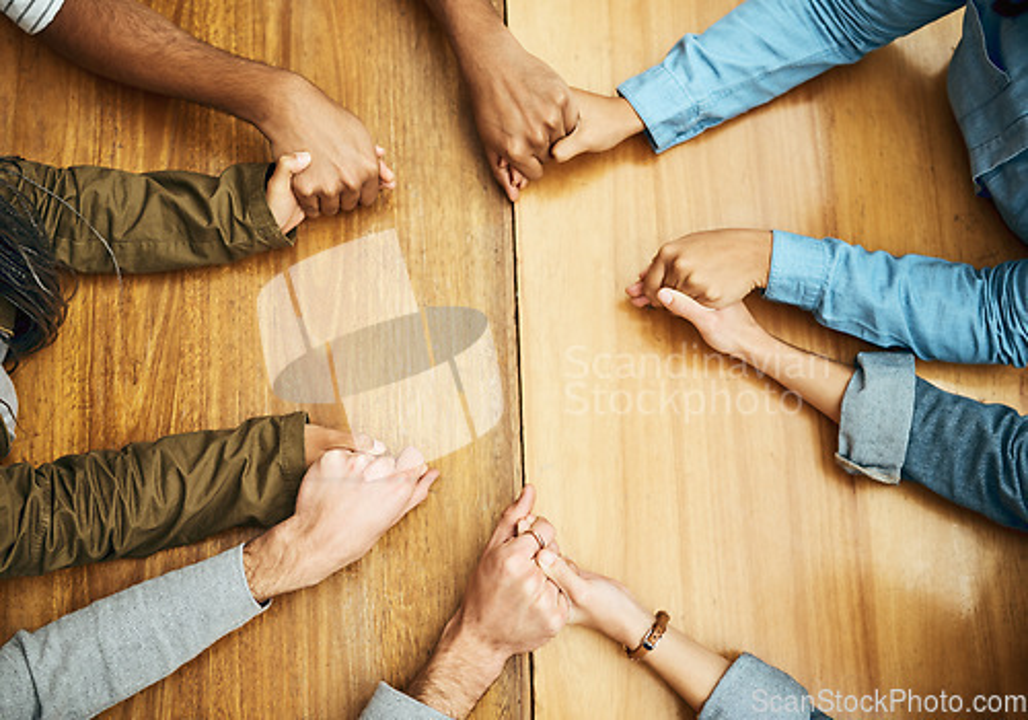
**Question:** Checking: how far is the spot at pixel 695,457 from my camera right now, in cm? Reply in plain English.
**Answer:** About 78.7 centimeters.

**Question:** How far back from the lens is the spot at pixel 523,126, in cm? Reply in plain English.
**Answer:** Close to 78.4 centimeters.

**Question:** How far is the spot at pixel 638,293 from where the picture was taken, in cm? Reply in plain English.
**Answer:** It's roughly 79.7 centimeters from the lens.

**Question:** From where this photo was taken, how far away is the light blue shirt cuff at 878,416, in cm? Reply in plain English.
**Answer:** Roughly 76.4 centimeters.

